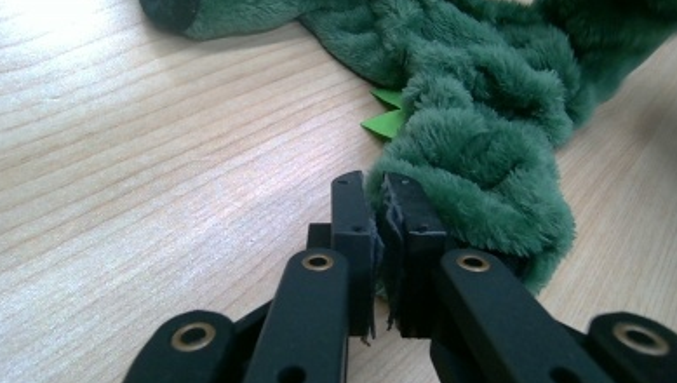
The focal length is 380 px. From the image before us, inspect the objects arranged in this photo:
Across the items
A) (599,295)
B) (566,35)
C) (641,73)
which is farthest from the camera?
(641,73)

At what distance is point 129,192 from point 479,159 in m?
0.098

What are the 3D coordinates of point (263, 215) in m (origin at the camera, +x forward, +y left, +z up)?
(0.110, 0.022, -0.007)

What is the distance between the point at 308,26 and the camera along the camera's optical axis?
6.18 inches

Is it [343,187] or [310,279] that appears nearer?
[310,279]

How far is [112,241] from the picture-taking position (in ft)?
0.301

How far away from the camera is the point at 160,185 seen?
103 mm

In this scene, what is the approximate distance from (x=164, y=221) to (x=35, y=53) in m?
0.066

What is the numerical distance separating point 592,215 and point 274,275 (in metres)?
0.144

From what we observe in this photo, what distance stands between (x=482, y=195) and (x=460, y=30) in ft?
0.289

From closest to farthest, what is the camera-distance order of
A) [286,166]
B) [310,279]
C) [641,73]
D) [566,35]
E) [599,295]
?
[310,279] → [286,166] → [599,295] → [566,35] → [641,73]

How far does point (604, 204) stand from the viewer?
0.565ft

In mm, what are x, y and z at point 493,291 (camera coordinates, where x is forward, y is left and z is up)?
(60, -25, -16)

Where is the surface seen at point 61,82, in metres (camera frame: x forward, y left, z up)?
(0.108, 0.080, 0.031)

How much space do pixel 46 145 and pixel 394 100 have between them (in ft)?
0.379

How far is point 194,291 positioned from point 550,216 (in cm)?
8.9

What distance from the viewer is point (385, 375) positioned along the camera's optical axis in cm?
9.9

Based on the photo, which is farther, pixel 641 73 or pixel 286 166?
pixel 641 73

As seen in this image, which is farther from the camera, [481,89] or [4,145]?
[481,89]

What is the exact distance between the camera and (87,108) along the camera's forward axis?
107 mm

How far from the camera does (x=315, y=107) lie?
13.9cm

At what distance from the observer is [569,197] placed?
0.165 metres

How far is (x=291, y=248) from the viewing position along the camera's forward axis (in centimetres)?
10.8
